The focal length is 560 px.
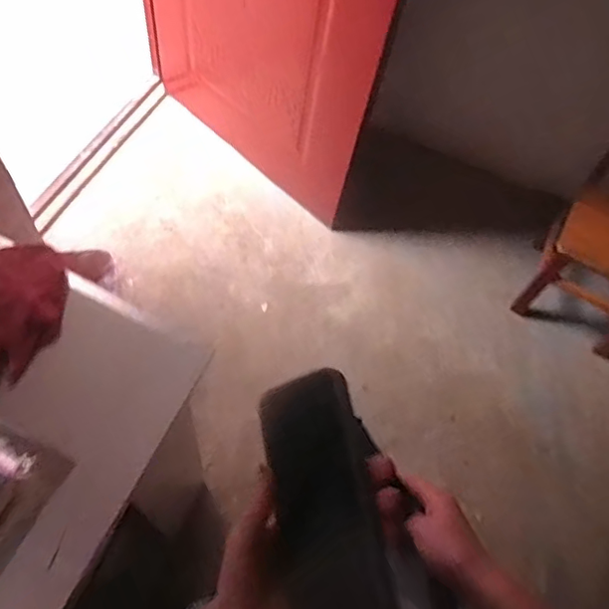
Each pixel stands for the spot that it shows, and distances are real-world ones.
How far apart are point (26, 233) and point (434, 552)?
94.9 cm

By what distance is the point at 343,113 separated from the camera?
1271 mm

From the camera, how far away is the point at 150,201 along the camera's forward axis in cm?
161.2

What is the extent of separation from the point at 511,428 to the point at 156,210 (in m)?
1.099

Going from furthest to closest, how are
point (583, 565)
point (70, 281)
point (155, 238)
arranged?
point (155, 238) → point (583, 565) → point (70, 281)

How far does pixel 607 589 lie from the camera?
1.260 metres

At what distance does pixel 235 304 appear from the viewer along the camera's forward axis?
1.488 m

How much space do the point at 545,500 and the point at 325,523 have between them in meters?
1.101

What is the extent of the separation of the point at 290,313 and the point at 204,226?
0.365 meters

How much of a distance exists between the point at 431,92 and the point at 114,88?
57.79 inches

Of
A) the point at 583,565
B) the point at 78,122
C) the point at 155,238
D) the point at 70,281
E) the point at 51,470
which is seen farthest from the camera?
the point at 78,122

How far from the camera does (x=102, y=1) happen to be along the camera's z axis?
211.5cm

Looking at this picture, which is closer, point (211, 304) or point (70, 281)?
point (70, 281)

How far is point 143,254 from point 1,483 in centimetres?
103.8

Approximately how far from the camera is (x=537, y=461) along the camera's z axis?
1.355m

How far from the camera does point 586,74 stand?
1.354 metres

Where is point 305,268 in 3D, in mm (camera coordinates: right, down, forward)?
(-1, -110, 1566)

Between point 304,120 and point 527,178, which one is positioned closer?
point 304,120

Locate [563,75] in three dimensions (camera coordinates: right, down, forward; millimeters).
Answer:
(662, -594, 1406)

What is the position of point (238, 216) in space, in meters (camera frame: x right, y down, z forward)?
(-0.199, -0.266, 1.609)

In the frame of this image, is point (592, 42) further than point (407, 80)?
No

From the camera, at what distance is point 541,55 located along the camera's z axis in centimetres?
140.5

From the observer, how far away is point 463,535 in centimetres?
52.2
